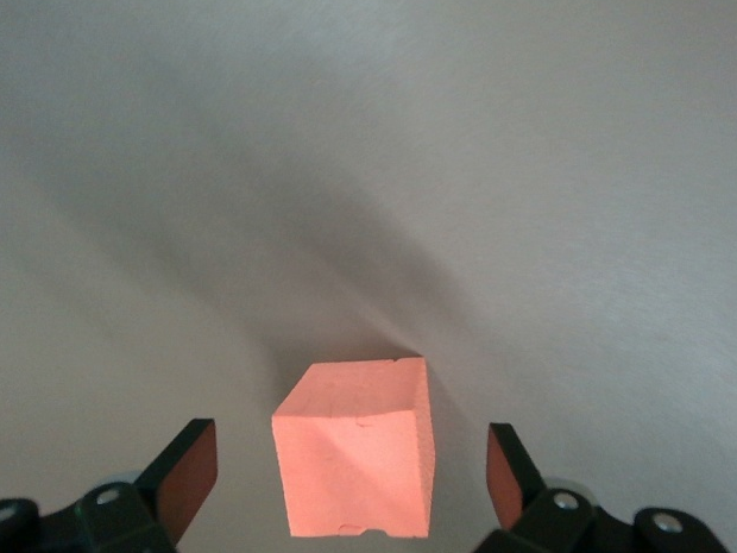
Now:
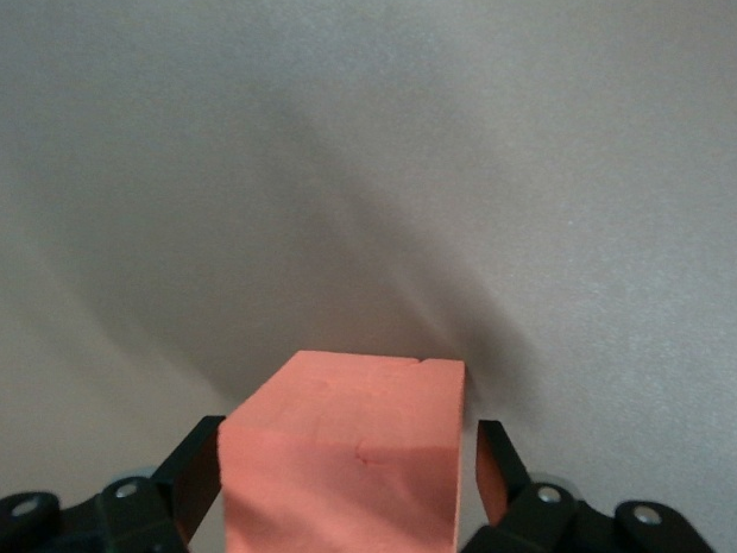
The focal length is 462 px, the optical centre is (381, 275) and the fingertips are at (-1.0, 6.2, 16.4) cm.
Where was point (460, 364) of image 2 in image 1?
[422, 359]
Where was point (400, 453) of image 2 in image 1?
[382, 418]
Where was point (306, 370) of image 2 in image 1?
[319, 376]
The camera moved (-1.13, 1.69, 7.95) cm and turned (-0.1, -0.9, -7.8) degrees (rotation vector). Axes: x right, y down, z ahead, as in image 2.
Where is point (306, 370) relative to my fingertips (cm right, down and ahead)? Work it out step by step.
In image 1: (319, 376)
Lens distortion: small
Corrected for the turn = (319, 376) rotated by (0.1, 0.9, 7.8) degrees = (313, 366)
Parallax in x = 313 - 306 = 7 px, too small to triangulate
Estimated depth ~ 15.0 cm
Right of the camera = (x - centre x) * depth / focal length = (306 - 381) * 15.0 / 462 = -2.4 cm
Down from the camera = (y - centre y) * depth / focal length = (370 - 275) * 15.0 / 462 = 3.1 cm
Offset = (right, down, depth) - fingertips = (-2.4, 3.1, 15.0) - (-1.0, 6.2, 16.4) = (-1.4, -3.1, -1.4) cm
Is that point where the fingertips would close? no
